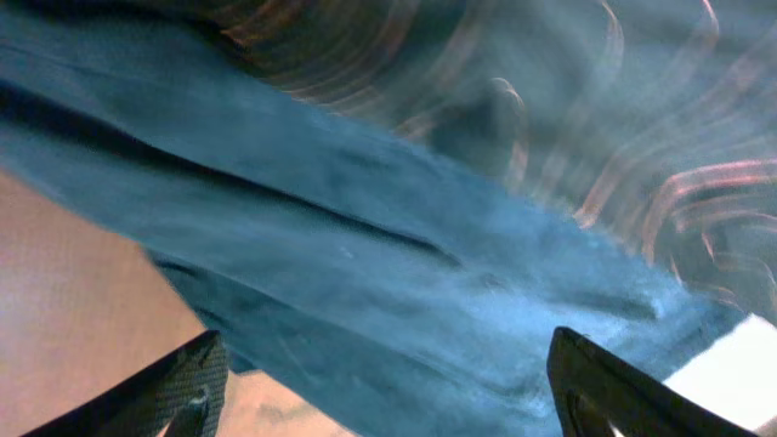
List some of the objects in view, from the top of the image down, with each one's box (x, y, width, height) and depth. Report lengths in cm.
1. dark patterned fabric: [140, 0, 637, 322]; 12.9 cm
2. blue cloth: [0, 2, 743, 434]; 17.2 cm

